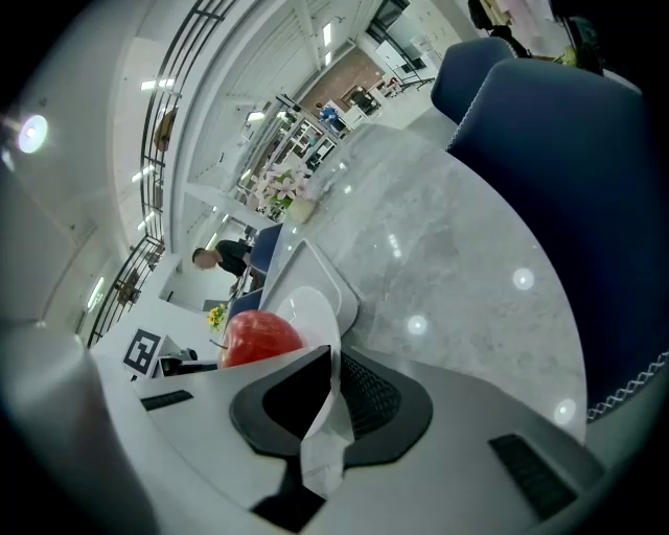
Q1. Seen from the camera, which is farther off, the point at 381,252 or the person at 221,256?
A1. the person at 221,256

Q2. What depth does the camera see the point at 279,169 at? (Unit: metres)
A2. about 0.425 m

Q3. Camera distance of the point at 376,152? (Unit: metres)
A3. about 0.348 m

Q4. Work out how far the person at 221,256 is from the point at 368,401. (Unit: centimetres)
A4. about 181.2 cm

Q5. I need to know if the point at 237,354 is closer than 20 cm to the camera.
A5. yes

